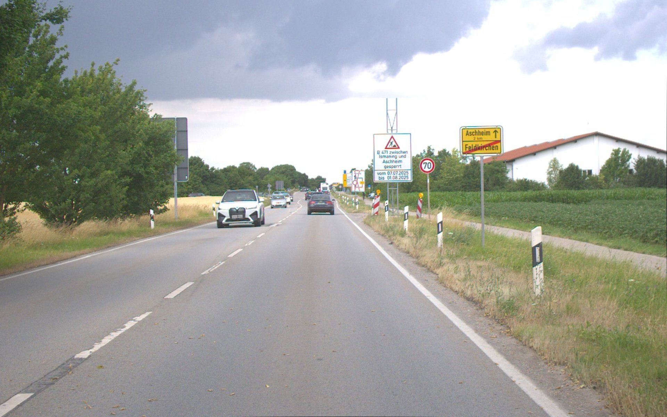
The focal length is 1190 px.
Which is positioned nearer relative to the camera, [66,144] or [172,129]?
[66,144]

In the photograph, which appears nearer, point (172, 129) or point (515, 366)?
point (515, 366)

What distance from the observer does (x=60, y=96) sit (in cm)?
3511

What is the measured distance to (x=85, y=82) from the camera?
3614cm

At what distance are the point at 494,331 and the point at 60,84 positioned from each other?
2495 centimetres

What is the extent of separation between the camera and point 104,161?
43.8m

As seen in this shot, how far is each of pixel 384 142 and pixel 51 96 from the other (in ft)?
91.4

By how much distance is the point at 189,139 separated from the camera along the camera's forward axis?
2583 inches

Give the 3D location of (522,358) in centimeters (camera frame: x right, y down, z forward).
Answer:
(177, 142, 1103)

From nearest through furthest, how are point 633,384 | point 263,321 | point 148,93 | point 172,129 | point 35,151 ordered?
point 633,384 < point 263,321 < point 35,151 < point 148,93 < point 172,129

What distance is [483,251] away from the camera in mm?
26822

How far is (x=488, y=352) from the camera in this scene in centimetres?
1137

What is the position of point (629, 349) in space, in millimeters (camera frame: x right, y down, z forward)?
(2599, 1255, 10365)

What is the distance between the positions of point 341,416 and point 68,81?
93.1ft

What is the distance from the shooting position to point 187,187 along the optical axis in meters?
65.2

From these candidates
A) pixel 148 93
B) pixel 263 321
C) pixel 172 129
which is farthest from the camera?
pixel 172 129

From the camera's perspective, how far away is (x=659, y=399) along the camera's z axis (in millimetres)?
8043

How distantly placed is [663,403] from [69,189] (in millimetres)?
38025

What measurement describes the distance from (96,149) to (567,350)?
113 ft

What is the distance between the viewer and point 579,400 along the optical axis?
8731 mm

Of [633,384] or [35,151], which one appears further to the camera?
[35,151]

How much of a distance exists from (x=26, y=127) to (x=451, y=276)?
1793 cm

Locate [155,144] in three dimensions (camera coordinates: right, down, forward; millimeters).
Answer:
(-7806, -2620, 52725)
